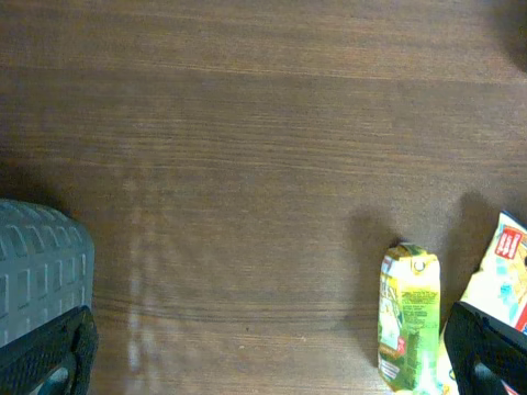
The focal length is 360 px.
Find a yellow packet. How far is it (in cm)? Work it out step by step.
Pixel: (410, 278)
Endpoints: (379, 319), (439, 319)
Span in the image = 439 - 379 = 60 px
Actual span ≈ 6.0 cm
Distance = focal length × actual span / span in the image = 360 × 6.0 / 60 = 36.0 cm
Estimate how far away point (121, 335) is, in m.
0.38
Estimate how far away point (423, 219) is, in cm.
38.7
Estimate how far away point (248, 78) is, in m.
0.39
